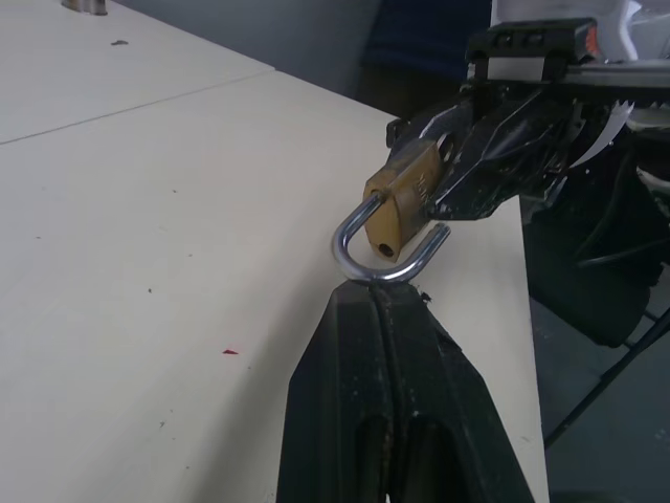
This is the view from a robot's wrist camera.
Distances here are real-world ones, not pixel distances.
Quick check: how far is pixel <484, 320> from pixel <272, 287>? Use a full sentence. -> Between pixel <484, 320> and pixel <272, 287>, the distance is 13.5 centimeters.
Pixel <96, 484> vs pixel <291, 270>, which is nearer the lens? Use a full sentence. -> In this photo, of pixel <96, 484> and pixel <291, 270>, the one closer to the camera is pixel <96, 484>.
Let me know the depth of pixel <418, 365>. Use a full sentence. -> Looking through the camera, pixel <418, 365> is about 6.5 centimeters away.
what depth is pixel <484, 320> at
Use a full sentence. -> The range from the camera to pixel <484, 320> is 25.9 centimeters.
